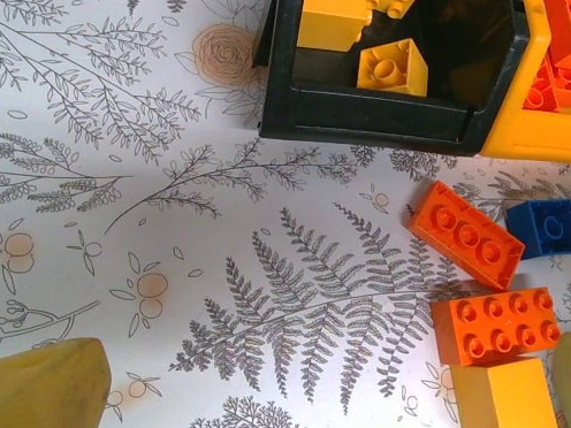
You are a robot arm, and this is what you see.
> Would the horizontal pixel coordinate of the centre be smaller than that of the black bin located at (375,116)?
Yes.
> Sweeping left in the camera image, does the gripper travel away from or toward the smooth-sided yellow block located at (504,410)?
Away from.
